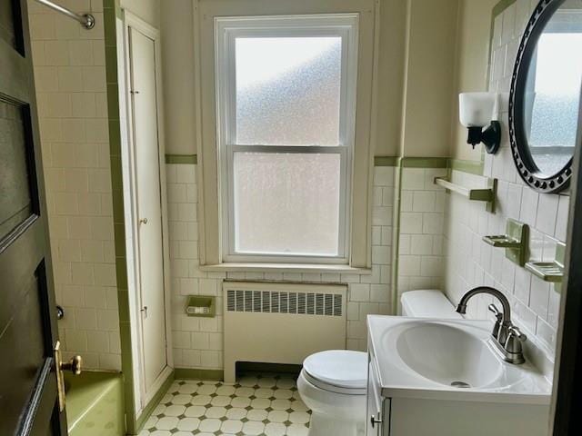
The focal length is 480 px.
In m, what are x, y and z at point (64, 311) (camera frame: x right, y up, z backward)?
(-1.12, -0.46, -2.35)

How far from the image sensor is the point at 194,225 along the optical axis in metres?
2.85

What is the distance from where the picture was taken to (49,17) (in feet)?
6.99

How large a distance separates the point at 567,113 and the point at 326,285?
1.74 meters

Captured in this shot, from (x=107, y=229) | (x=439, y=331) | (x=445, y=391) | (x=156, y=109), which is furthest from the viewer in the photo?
(x=156, y=109)

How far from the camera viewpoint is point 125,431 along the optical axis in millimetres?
2381

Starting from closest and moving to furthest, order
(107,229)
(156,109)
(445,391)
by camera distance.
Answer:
(445,391) < (107,229) < (156,109)

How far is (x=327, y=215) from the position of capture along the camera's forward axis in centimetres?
288

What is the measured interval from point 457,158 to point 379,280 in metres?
0.85

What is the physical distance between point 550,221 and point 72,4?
2.09 meters

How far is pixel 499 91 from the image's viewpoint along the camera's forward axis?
1.80 m

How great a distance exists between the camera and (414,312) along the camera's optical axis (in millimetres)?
2254

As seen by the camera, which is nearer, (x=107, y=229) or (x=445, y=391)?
(x=445, y=391)

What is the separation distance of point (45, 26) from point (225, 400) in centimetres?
214

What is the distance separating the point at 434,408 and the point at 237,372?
1948mm

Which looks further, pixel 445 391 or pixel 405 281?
pixel 405 281

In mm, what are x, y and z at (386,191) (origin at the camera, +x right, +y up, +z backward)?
(553, 155, -2744)

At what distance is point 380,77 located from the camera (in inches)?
104

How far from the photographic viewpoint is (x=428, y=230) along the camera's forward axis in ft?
8.59

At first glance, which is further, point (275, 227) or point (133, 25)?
point (275, 227)

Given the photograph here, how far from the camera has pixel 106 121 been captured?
2.17 meters

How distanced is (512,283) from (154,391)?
6.47ft

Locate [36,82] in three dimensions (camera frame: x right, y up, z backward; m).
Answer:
(-1.16, 0.62, -2.18)
